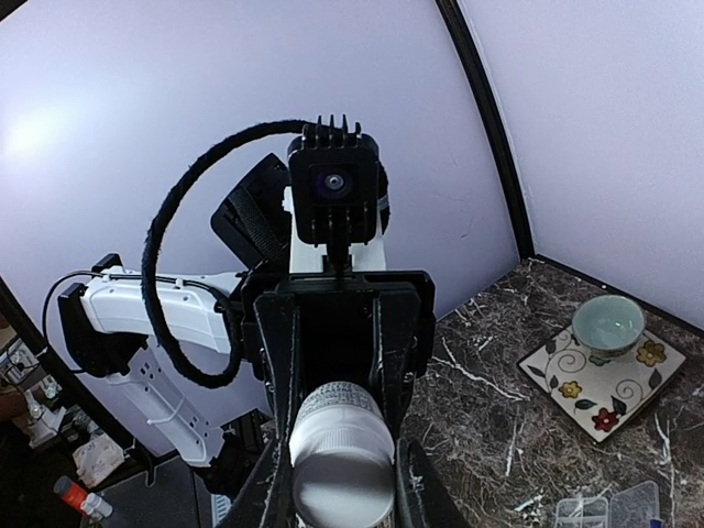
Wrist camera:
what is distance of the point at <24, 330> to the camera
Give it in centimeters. 53.0 centimeters
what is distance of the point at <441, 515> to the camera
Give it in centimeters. 5.9 centimeters
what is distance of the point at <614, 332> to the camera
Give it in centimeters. 47.1 centimeters
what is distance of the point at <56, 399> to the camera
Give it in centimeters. 108.1 centimeters
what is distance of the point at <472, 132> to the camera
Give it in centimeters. 71.9 centimeters
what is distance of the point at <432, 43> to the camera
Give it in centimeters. 63.5 centimeters
